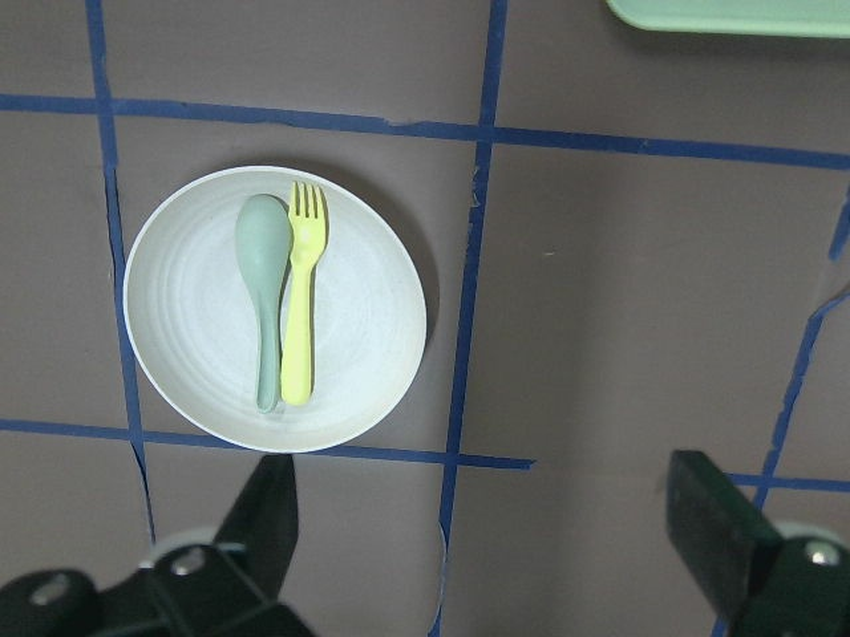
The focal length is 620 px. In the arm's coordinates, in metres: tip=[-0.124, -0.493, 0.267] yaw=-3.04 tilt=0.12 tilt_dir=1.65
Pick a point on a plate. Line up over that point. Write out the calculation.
Plate: pixel (190, 319)
Going straight down, the gripper lands at: (462, 245)
Error right in the image ≈ -0.189 m
Error up in the image ≈ -0.048 m
Image right, in the arm's axes = (cos(yaw), sin(yaw)) = (cos(-3.04), sin(-3.04)) = (-0.995, -0.101)
Image up, in the arm's axes = (-sin(yaw), cos(yaw)) = (0.101, -0.995)
Move = error right * image right + error up * image up = -0.189 * (-0.995, -0.101) + (-0.048) * (0.101, -0.995) = (0.183, 0.067) m
Target = tip + move = (-0.124, -0.493) + (0.183, 0.067) = (0.059, -0.426) m
Length of the move = sqrt(0.183^2 + 0.067^2) = 0.195 m
Already lined up (within 0.02 m)? 0.195 >= 0.02, so no
